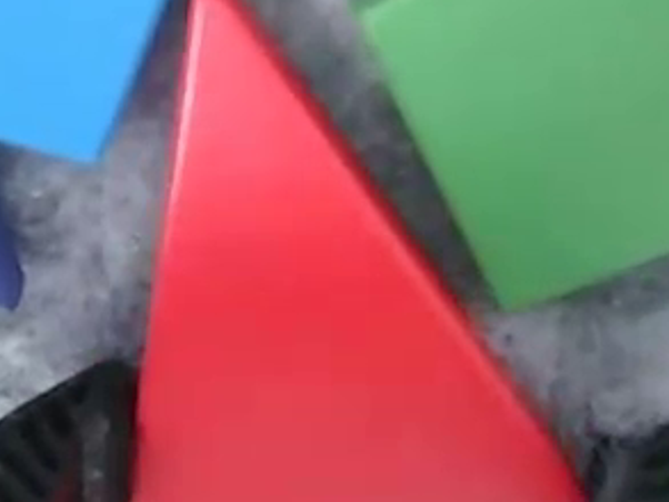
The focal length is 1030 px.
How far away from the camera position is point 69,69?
87 millimetres

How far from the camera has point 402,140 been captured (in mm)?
104

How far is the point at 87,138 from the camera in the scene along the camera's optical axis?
0.295 feet

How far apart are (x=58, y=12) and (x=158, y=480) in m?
0.052

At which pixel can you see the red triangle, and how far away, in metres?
(311, 418), 0.107 metres

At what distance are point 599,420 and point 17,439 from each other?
0.210 feet

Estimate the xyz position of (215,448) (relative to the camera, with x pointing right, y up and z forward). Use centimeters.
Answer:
(-1.3, -2.1, 10.9)

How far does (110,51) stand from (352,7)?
0.072ft

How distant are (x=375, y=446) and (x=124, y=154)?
0.131ft

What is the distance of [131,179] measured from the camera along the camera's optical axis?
103 mm

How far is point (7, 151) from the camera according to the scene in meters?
0.101

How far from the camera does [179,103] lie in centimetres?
9.3

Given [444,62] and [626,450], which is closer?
[444,62]

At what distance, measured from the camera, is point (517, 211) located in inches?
3.95

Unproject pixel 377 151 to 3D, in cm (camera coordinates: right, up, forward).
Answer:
(0.4, 1.0, 10.4)

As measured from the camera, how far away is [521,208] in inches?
3.95
